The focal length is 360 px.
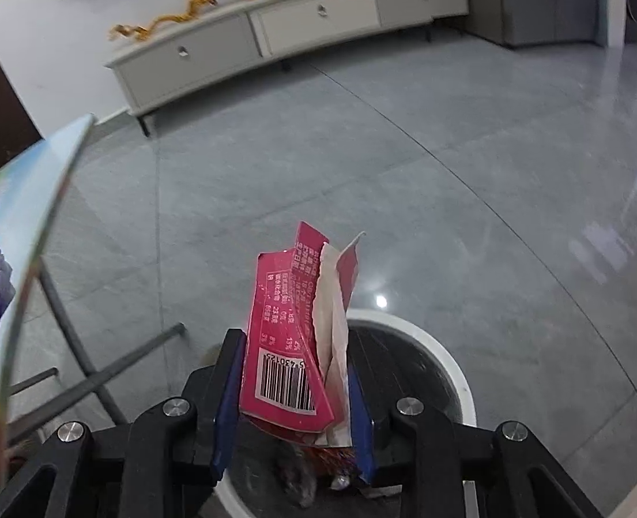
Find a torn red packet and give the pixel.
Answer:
(291, 345)

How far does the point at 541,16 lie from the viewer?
1284mm

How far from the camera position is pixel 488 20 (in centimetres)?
140.6

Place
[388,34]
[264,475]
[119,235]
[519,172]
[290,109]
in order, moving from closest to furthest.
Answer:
[264,475], [519,172], [119,235], [290,109], [388,34]

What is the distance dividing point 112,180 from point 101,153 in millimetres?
399

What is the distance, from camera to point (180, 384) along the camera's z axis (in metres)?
0.631

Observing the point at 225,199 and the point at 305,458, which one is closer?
the point at 305,458

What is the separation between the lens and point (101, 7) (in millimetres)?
1118

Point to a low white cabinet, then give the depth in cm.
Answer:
(297, 22), 132.4 cm

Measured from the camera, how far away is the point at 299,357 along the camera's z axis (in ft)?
0.326

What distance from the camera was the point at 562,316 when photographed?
1.878 feet

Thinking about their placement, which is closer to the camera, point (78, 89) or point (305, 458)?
point (305, 458)

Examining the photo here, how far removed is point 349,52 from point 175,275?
1.451 metres

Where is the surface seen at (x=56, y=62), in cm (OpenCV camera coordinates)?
(-128.3, -98.5, 120.1)

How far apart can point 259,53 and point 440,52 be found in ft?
2.883

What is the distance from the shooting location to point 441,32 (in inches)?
65.76

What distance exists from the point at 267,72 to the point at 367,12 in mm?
588

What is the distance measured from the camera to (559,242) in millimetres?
678

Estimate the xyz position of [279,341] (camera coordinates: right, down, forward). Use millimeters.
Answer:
(-11, 25, 104)
